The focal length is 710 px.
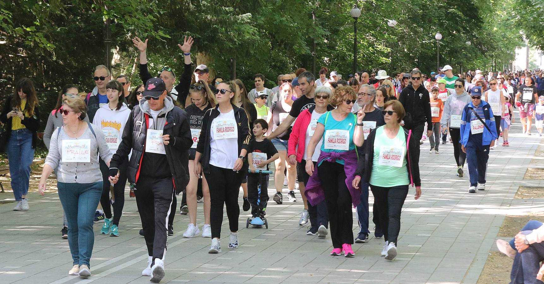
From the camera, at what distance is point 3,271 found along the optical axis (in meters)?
6.84

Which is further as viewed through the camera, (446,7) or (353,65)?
(446,7)

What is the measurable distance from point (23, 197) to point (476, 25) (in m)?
42.8

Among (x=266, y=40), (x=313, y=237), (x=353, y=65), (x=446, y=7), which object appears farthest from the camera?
(x=446, y=7)

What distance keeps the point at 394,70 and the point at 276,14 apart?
22751mm

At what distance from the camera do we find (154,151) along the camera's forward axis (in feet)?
21.6

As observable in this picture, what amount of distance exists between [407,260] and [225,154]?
2.20 m

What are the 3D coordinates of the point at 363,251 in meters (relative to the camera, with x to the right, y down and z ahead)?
(1.00, 1.20, 7.80)

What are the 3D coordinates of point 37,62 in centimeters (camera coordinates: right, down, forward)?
(-555, -188, 1688)

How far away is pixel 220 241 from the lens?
27.5 feet

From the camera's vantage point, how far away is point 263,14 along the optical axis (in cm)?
2127

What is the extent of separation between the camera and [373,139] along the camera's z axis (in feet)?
24.3

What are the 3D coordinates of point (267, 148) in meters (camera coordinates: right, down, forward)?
(-0.06, 0.08, 9.48)

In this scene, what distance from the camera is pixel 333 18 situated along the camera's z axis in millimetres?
28984

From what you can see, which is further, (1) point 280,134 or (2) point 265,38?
(2) point 265,38

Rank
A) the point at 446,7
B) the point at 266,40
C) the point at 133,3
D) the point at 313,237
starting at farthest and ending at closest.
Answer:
the point at 446,7, the point at 266,40, the point at 133,3, the point at 313,237

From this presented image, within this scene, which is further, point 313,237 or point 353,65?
point 353,65

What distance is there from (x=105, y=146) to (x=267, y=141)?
10.0 ft

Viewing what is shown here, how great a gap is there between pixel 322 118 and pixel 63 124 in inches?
123

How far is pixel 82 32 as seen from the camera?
640 inches

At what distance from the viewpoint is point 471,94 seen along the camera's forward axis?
41.5ft

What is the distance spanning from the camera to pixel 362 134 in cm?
752

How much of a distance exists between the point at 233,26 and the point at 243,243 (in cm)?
1072
